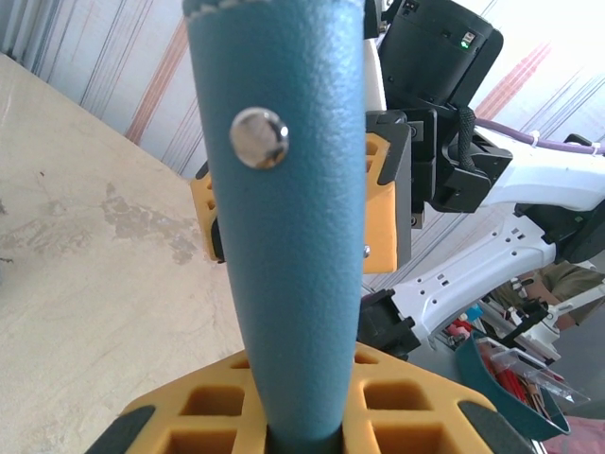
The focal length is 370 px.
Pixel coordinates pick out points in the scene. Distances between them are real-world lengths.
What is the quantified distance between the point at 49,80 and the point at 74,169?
13.06 inches

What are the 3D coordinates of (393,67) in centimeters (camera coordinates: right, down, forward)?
(6.0, -9.9, 23.2)

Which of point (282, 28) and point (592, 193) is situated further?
point (592, 193)

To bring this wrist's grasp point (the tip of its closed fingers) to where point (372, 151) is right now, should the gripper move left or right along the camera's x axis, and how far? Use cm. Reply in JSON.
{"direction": "right", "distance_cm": 3.0}

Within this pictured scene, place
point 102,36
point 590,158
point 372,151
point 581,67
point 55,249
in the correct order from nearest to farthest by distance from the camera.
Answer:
point 372,151 → point 590,158 → point 55,249 → point 581,67 → point 102,36

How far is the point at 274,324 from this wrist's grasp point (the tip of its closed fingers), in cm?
5.1

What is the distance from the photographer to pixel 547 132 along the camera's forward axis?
2.184ft

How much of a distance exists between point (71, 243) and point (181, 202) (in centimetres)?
22.2

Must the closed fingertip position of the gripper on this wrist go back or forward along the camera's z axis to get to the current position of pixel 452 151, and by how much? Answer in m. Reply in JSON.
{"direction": "forward", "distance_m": 0.173}

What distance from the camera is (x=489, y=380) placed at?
0.698 m

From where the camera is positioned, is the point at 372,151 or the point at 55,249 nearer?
the point at 372,151

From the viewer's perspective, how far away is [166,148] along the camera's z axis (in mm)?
760

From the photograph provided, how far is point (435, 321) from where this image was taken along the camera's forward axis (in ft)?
1.500

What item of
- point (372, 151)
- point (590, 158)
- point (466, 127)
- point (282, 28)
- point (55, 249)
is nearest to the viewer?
point (282, 28)

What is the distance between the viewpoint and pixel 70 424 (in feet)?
0.981

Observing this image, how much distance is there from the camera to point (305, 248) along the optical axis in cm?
4.3

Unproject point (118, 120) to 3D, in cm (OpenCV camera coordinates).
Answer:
(-36.8, -21.2, 74.8)

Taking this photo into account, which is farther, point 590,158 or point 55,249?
point 55,249

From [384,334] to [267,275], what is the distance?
44.4 centimetres

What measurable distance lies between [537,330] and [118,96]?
1.333 m

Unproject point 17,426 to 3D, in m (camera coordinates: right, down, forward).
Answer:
(-0.215, 0.154, 0.279)

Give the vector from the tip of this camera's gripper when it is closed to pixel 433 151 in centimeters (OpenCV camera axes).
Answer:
(6.7, -7.1, 9.1)

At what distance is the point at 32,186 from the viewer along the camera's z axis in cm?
46.1

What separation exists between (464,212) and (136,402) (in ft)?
0.908

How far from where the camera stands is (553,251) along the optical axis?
427mm

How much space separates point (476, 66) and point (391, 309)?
312 mm

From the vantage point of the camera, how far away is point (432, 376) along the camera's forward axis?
7.1cm
